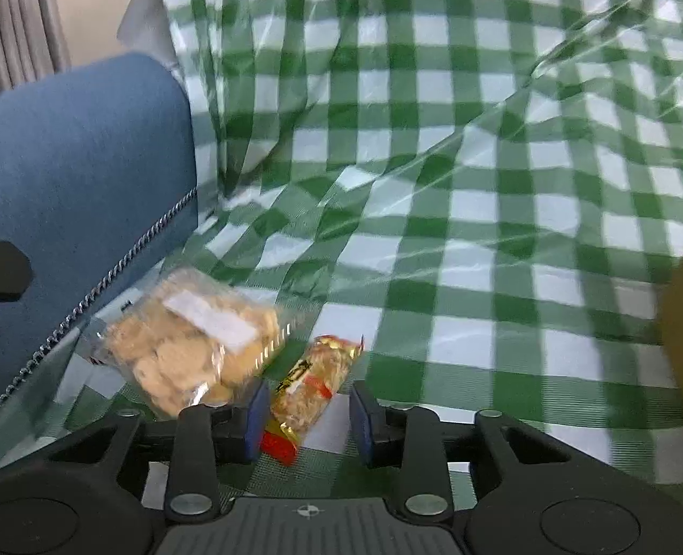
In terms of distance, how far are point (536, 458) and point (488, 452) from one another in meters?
0.01

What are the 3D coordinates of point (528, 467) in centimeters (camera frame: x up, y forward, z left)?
(-3.4, 6.2, -3.5)

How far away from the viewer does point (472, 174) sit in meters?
0.28

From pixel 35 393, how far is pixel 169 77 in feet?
0.84

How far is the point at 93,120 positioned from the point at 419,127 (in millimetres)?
276

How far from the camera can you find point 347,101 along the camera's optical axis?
1.165ft

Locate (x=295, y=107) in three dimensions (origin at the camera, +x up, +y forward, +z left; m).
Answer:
(0.158, 0.344, 0.040)

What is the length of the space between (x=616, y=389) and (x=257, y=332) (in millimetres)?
183

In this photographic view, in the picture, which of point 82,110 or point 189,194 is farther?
point 189,194

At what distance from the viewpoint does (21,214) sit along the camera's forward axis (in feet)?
0.48

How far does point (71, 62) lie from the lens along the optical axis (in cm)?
59.5

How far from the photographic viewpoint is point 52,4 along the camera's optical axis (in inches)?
19.27

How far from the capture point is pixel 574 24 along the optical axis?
0.956 ft

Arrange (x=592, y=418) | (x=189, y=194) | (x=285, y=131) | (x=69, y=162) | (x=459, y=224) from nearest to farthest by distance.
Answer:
(x=592, y=418)
(x=69, y=162)
(x=459, y=224)
(x=189, y=194)
(x=285, y=131)

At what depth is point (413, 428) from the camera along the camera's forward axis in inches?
3.30

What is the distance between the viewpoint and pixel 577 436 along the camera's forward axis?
0.486ft

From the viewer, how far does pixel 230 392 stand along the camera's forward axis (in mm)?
162

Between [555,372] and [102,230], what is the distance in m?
0.27

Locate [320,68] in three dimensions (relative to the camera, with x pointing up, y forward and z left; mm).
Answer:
(196, 337, 17)

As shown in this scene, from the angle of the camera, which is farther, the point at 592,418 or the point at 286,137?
the point at 286,137

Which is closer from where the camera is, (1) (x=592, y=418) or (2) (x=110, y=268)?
(1) (x=592, y=418)

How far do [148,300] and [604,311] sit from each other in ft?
0.86

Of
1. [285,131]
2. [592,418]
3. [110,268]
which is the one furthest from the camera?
[285,131]
